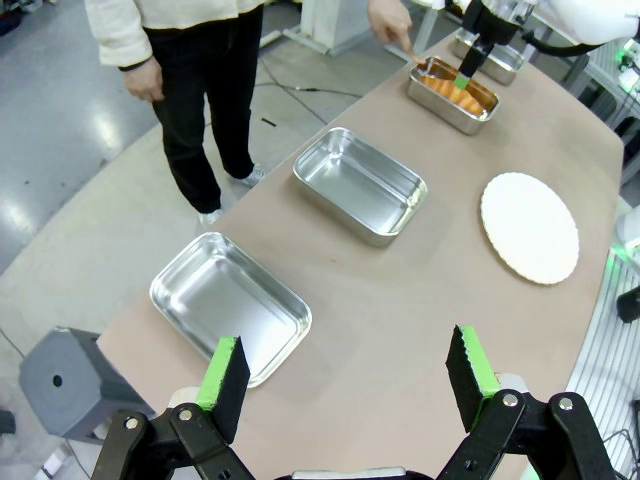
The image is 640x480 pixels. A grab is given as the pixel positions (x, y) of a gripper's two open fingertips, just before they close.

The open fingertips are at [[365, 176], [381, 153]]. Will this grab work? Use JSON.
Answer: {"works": true}

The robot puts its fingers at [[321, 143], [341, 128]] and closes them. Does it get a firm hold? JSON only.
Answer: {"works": false, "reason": "finger_hits_object"}

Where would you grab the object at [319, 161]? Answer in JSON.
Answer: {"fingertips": [[323, 228], [350, 208]]}

